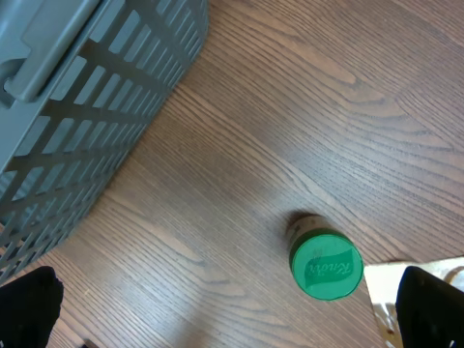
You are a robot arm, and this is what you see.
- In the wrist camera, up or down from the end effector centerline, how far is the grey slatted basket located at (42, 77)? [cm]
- 5.0 cm up
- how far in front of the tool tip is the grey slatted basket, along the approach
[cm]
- 7.0 cm
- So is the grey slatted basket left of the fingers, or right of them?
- Left
